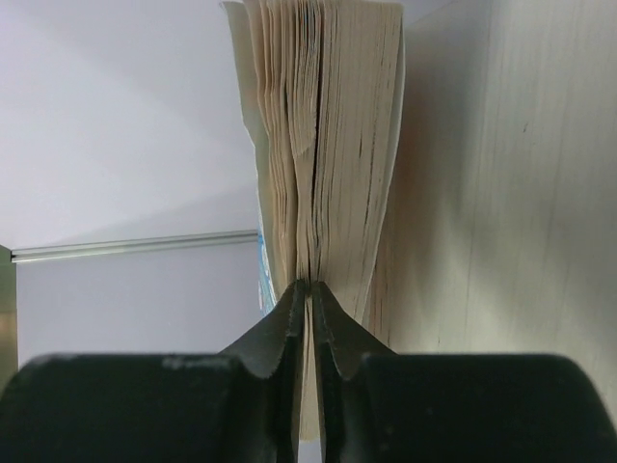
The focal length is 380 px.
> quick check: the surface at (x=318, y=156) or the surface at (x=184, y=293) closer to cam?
The surface at (x=318, y=156).
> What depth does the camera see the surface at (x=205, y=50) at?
0.383 metres.
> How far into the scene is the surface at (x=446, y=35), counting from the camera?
0.154 metres.
